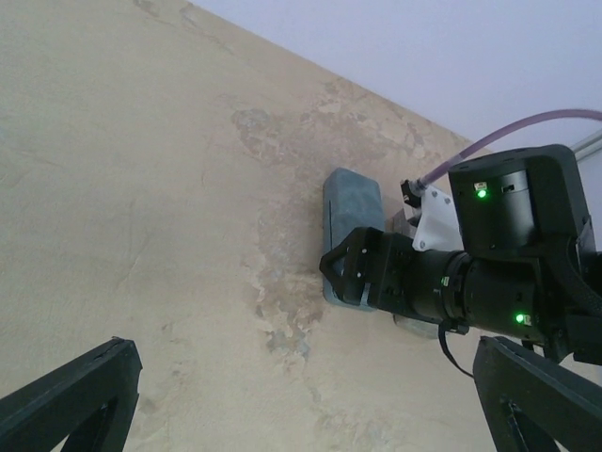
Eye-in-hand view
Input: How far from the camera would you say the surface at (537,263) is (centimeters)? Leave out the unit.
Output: 21.7
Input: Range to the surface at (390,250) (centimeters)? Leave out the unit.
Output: 30.8
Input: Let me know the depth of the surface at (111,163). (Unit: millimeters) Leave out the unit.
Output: 328
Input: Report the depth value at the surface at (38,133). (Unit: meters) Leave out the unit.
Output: 0.306
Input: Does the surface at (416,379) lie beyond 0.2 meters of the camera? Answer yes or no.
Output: Yes.
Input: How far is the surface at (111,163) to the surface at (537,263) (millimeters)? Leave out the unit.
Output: 340
